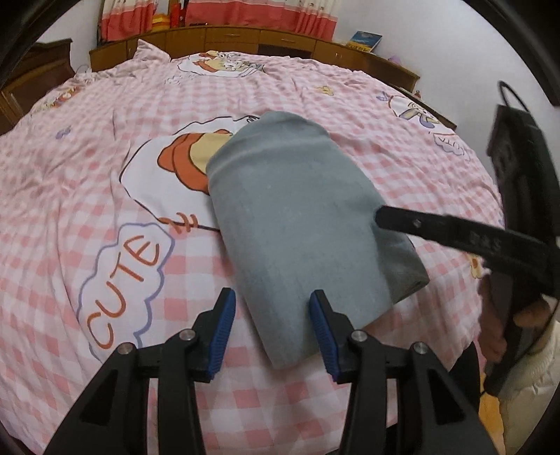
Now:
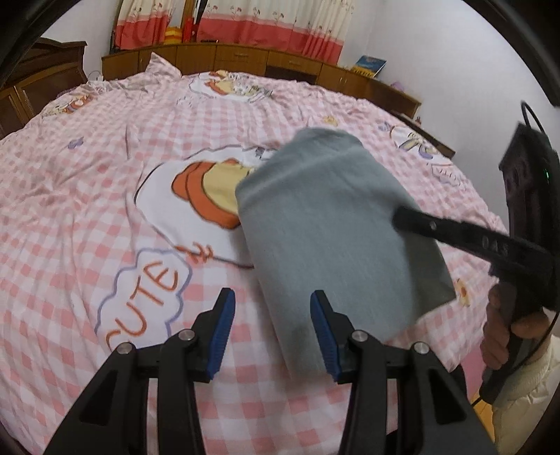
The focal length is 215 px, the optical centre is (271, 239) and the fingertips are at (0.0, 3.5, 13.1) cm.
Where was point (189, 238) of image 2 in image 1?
[173, 208]
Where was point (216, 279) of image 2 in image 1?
[200, 250]
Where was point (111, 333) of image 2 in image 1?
[91, 316]
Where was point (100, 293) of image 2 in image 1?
[82, 274]
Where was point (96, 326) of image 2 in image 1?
[78, 310]
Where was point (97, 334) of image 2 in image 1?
[79, 319]
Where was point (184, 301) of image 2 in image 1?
[165, 275]
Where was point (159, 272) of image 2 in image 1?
[140, 246]
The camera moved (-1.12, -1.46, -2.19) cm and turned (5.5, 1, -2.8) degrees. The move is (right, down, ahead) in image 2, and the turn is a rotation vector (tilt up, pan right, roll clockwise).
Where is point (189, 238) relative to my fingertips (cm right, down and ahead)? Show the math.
In image 1: (173, 208)
Lens distortion: too large to triangulate
Estimated depth ≈ 21.0 cm
Right of the camera ≈ -8.4 cm
Down from the camera ≈ -0.1 cm
Offset = (right, down, depth) - fingertips = (-8.4, -0.1, 21.0) - (0.0, 3.5, 13.1) = (-8.4, -3.6, 7.9) cm
Between the fingers? no
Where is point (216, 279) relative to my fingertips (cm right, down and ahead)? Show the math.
In image 1: (200, 250)
Lens distortion: small
Corrected for the turn = (200, 250) rotated by (-5.5, -1, 2.8) degrees = (194, 267)
Parallax in x = 194 - 216 = -22 px
Pixels from centre = 194 - 271 = -77 px
Depth = (focal length × move right - pixels from centre × move ahead) / parallax = (215 × (-1.12) - (-77) × (-2.19)) / (-22) = (-240.8 - 168.63) / (-22) = -409.43 / (-22) = 18.6 cm
Right of the camera ≈ -4.9 cm
Down from the camera ≈ 3.7 cm
Offset = (right, down, depth) - fingertips = (-4.9, 3.7, 18.6) - (0.0, 3.5, 13.1) = (-4.9, 0.2, 5.5) cm
Between the fingers? no
